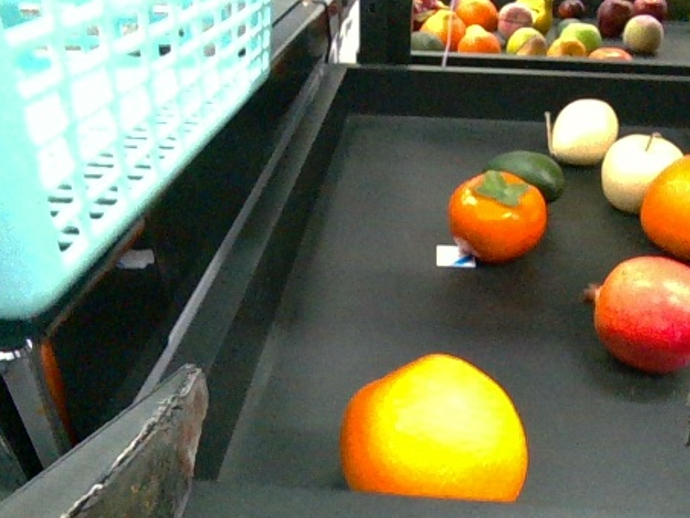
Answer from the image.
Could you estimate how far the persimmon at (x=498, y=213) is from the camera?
0.539 meters
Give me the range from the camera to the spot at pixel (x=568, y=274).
0.552 meters
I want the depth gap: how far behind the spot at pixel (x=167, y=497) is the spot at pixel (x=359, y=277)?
0.468 meters
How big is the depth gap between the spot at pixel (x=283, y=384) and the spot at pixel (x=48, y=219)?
0.222 meters
